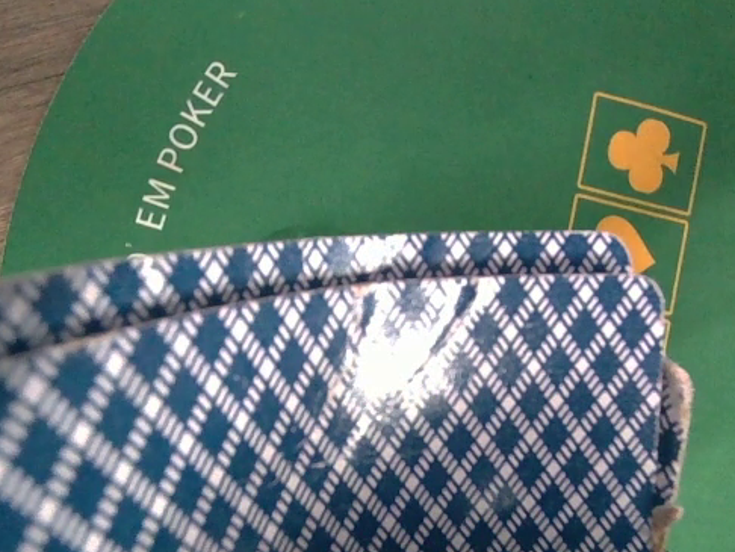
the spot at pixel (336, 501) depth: 5 cm.
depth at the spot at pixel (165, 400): 5 cm.
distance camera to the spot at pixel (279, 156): 24 cm.
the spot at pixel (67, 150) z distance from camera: 23 cm.
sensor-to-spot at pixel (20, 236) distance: 23 cm.
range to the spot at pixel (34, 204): 23 cm.
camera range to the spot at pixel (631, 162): 26 cm.
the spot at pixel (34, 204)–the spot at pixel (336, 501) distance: 22 cm.
